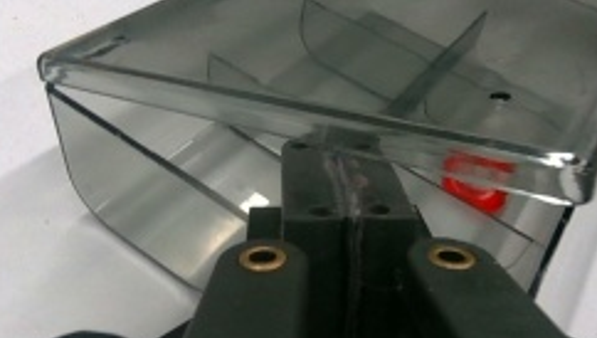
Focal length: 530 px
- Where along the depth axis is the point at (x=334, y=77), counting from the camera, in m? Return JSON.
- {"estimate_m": 0.228}
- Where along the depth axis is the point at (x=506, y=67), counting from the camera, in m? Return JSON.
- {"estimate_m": 0.250}
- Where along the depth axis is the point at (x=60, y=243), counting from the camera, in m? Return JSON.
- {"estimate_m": 0.153}
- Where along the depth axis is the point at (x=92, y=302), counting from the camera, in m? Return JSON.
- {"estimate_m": 0.141}
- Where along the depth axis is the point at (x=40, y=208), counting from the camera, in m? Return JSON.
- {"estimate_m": 0.160}
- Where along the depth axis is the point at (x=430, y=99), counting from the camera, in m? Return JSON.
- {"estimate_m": 0.222}
